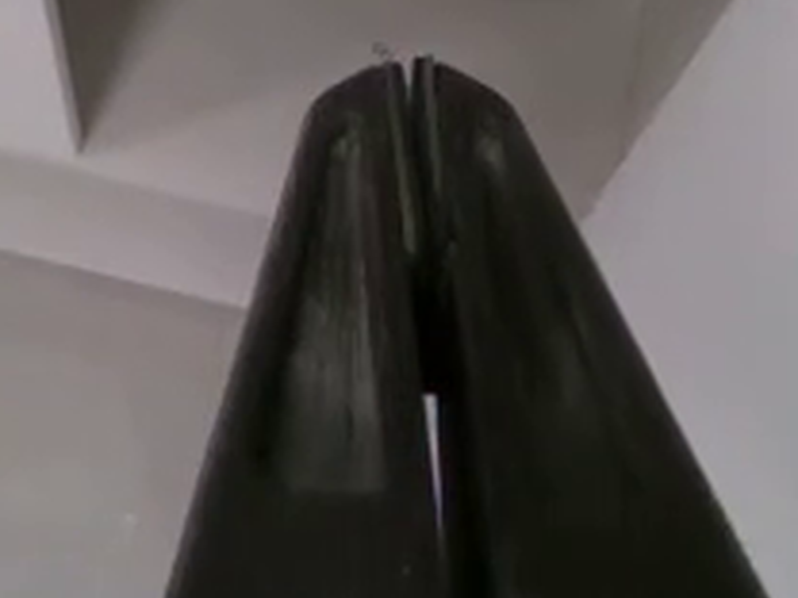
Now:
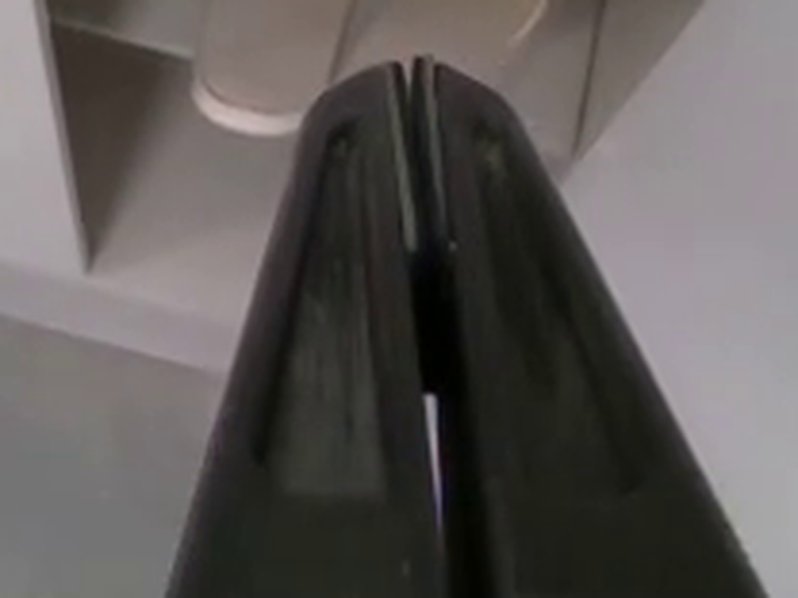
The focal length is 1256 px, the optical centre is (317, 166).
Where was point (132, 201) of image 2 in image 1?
[126, 55]
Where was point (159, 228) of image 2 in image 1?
[162, 87]
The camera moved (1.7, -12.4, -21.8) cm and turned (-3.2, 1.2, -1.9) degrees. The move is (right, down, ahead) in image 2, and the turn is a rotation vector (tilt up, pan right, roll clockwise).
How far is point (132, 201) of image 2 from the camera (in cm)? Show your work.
In image 1: (126, 55)
Lens distortion: small
Without the rotation = (126, 55) rotated by (3.2, -1.2, 1.9) degrees = (103, -23)
Parallax in y = -23 − 201 = -224 px
Pixels from centre = -23 − 166 = -189 px
Depth = (focal length × move down − pixels from centre × move ahead) / parallax = (1256 × (-12.4) − (-189) × (-21.8)) / (-224) = (-15574.4 − 4120.2) / (-224) = -19694.6 / (-224) = 87.9 cm
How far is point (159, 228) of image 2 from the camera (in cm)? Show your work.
In image 1: (162, 87)
Lens distortion: small
Without the rotation = (162, 87) rotated by (3.2, -1.2, 1.9) degrees = (138, 10)
Parallax in y = 10 − 228 = -218 px
Pixels from centre = 10 − 166 = -156 px
Depth = (focal length × move down − pixels from centre × move ahead) / parallax = (1256 × (-12.4) − (-156) × (-21.8)) / (-218) = (-15574.4 − 3400.8) / (-218) = -18975.2 / (-218) = 87.0 cm
